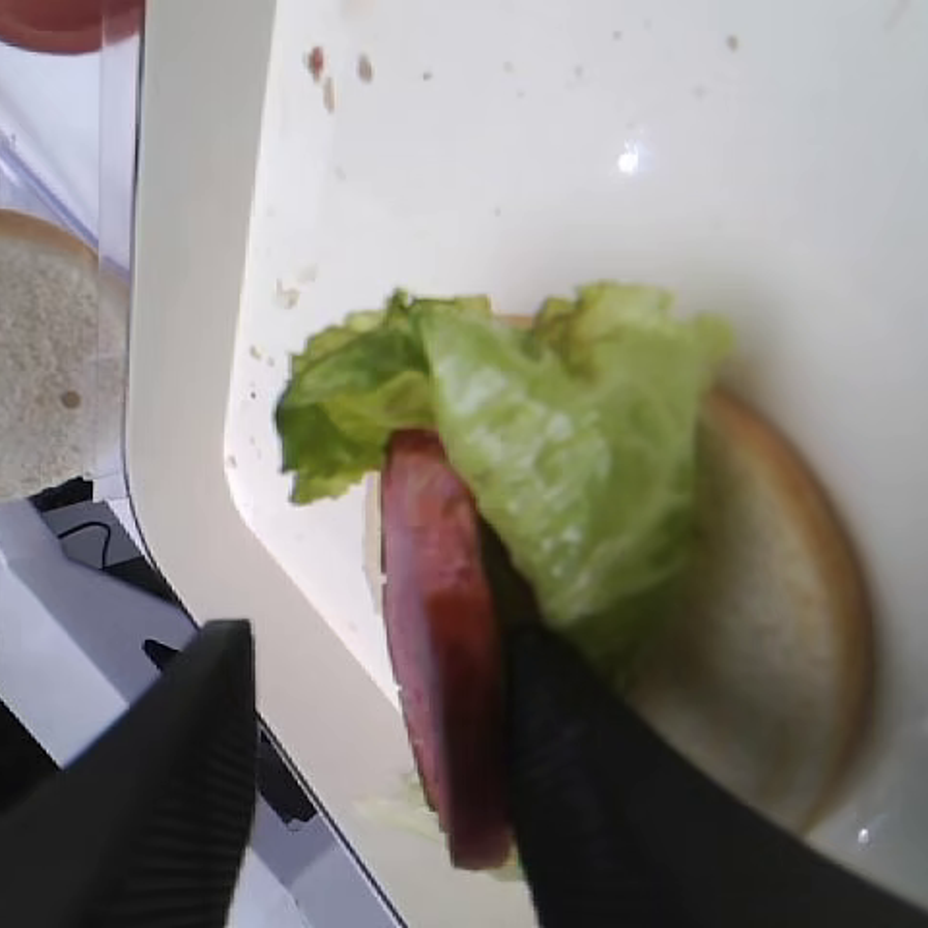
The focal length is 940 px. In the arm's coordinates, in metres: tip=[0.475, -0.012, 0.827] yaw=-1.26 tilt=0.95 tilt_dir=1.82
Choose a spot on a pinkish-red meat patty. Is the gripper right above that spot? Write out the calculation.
Pinkish-red meat patty: pixel (439, 660)
Where the gripper would land: (639, 589)
Error right in the picture ≈ 0.007 m (as if seen from straight overhead; perspective puts the point's pixel left of the landing spot)
Error up in the picture ≈ 0.007 m (as if seen from straight overhead; perspective puts the point's pixel below the landing spot)
Picture right, in the arm's axes = (cos(yaw), sin(yaw)) = (cos(-1.26), sin(-1.26)) = (0.306, -0.952)
Picture up, in the arm's axes = (-sin(yaw), cos(yaw)) = (0.952, 0.306)
Move = error right × picture right + error up × picture up = 0.007 × (0.306, -0.952) + 0.007 × (0.952, 0.306) = (0.009, -0.005) m
New position = tip + move = (0.475, -0.012) + (0.009, -0.005) = (0.484, -0.017) m
Distance to move = √(0.009² + (-0.005)²) = 0.010 m
Lined up (within 0.02 m)? 0.010 < 0.02, so yes
